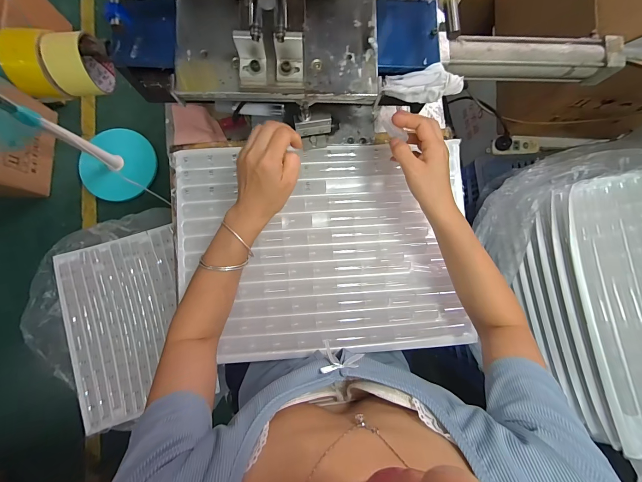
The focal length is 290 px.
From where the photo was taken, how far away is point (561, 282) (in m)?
0.531

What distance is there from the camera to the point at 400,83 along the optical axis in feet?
1.277

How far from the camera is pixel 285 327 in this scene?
44.4 cm

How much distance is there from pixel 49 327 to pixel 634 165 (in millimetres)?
1328

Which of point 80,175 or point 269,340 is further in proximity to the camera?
point 80,175

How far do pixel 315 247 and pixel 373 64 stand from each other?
0.260 m

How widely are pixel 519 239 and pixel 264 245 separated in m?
0.525

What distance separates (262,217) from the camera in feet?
1.111

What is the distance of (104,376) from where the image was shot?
0.745 meters

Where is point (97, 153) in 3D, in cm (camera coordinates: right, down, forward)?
(-72.1, -28.3, 93.1)

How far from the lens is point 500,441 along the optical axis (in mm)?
210

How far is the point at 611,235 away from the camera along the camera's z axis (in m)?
0.489

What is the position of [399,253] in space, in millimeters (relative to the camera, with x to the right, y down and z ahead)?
(125, 20, 463)

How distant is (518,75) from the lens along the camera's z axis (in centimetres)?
43.7

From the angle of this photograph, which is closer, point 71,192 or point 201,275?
point 201,275

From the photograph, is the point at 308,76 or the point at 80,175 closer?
the point at 308,76

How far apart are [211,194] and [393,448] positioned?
39.7 cm

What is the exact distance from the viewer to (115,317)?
0.766m

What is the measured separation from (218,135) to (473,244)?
1.582 ft

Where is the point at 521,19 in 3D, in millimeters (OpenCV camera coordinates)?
(523, -576, 752)

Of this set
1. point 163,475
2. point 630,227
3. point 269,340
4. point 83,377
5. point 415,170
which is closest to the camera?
point 163,475

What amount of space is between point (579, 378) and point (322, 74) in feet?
2.260

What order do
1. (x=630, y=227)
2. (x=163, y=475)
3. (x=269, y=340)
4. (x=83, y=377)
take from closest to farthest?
1. (x=163, y=475)
2. (x=269, y=340)
3. (x=630, y=227)
4. (x=83, y=377)
